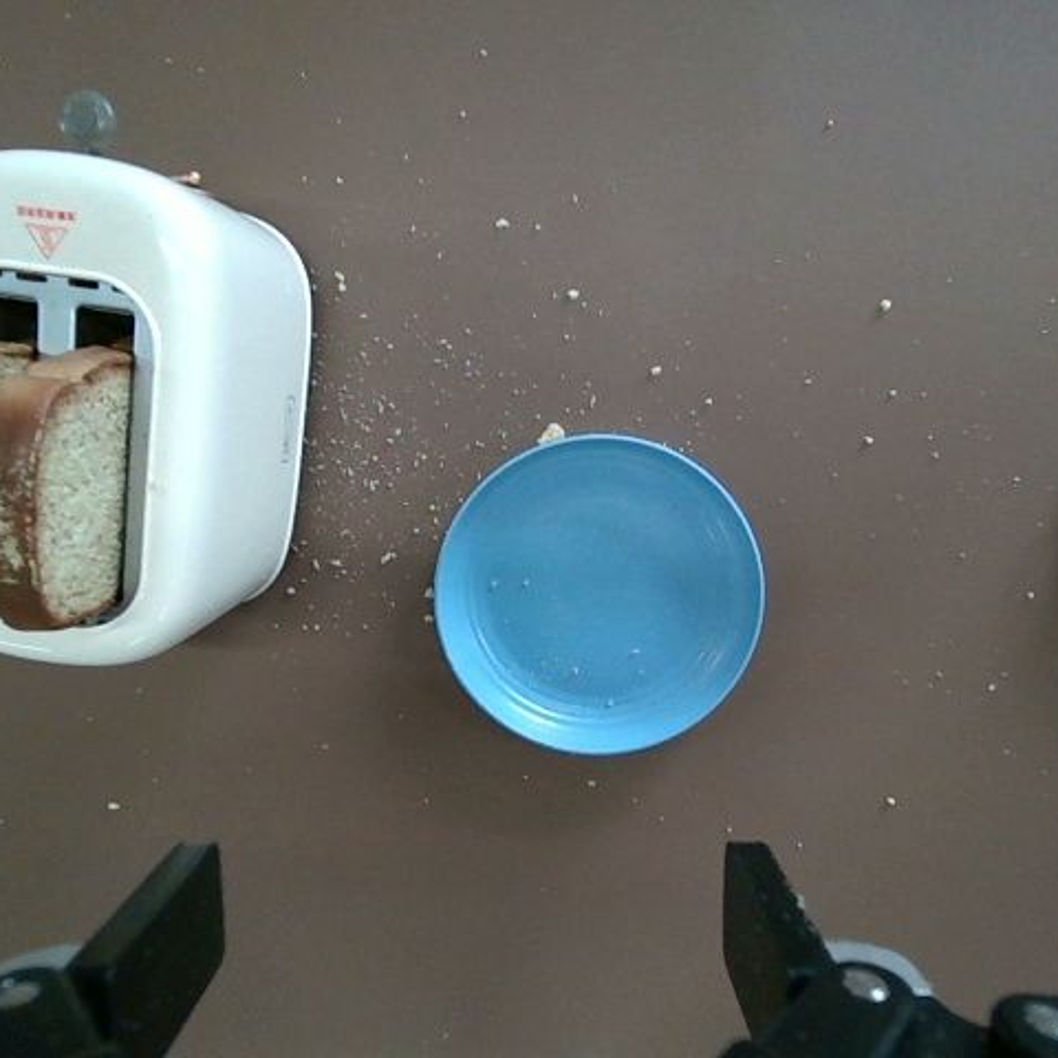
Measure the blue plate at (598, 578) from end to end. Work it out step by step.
Physical size ≈ 19.6 cm
Opposite edges: (437, 594), (763, 594)
Apparent size = 763 − 437 = 326 px
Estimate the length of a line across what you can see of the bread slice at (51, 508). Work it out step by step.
Physical size ≈ 10.2 cm
Opposite edges: (46, 628), (58, 357)
Apparent size = √((58 − 46)² + (628 − 357)²) = 271 px
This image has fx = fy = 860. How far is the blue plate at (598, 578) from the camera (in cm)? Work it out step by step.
Depth = focal length × physical size / apparent size = 860 × 19.6 / 326 = 51.7 cm
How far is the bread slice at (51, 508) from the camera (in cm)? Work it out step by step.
Depth = focal length × physical size / apparent size = 860 × 10.2 / 271 = 32.4 cm
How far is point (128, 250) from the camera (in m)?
0.347
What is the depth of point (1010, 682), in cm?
54.4
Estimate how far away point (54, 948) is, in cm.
58.9
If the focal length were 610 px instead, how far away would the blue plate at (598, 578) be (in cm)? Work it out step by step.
Depth = focal length × physical size / apparent size = 610 × 19.6 / 326 = 36.7 cm
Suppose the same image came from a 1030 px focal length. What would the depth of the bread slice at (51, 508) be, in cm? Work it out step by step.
Depth = focal length × physical size / apparent size = 1030 × 10.2 / 271 = 38.8 cm
